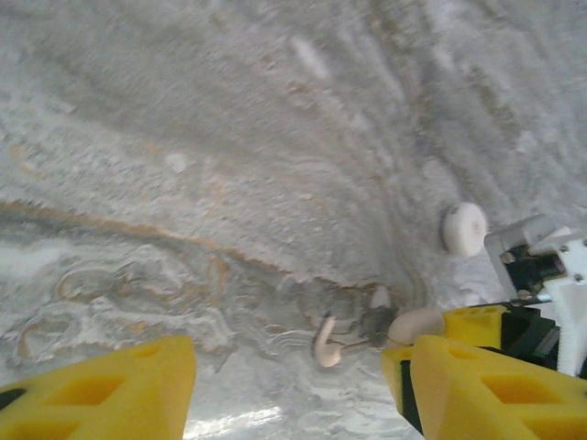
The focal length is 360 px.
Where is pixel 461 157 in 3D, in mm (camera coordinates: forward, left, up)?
(339, -155, 60)

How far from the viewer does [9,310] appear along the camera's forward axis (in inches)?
5.80

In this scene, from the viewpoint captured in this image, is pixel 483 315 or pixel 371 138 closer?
pixel 483 315

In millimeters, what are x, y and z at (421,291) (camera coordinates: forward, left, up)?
(306, -105, -61)

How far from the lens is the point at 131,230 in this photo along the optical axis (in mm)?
174

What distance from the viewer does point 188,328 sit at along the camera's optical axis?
7.50 inches

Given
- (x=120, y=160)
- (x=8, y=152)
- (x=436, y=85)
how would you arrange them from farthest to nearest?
(x=436, y=85) > (x=120, y=160) > (x=8, y=152)

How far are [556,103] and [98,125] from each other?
537 mm

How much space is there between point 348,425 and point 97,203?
0.734ft

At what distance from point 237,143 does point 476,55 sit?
0.929ft

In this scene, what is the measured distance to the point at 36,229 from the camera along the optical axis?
15.2 centimetres

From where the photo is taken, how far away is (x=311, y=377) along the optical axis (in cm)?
23.8

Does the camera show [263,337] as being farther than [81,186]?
Yes

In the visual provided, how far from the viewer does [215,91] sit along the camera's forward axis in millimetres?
198

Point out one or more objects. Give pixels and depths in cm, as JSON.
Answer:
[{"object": "case", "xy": [417, 323], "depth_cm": 25.9}]

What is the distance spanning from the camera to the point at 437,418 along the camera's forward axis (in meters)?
0.07

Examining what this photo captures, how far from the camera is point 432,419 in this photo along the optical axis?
0.07 metres

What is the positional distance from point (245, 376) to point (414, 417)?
104 millimetres
